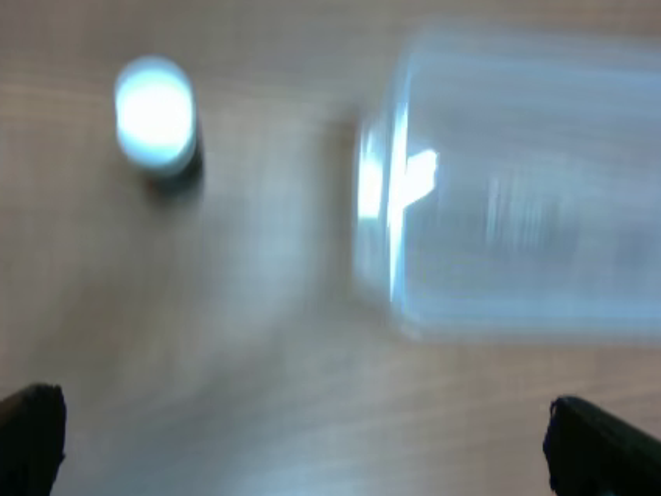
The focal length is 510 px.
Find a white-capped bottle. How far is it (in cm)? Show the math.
Location: (157, 109)
Edges: (115, 126), (197, 120)
Apparent size = sqrt((197 - 115)^2 + (126 - 120)^2) = 82 px
Real size ≈ 3.0 cm
Distance = focal length * real size / apparent size = 510 * 3.0 / 82 = 18.7 cm
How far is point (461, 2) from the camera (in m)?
0.331
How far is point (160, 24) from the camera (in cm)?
29.7
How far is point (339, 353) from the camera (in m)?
0.309
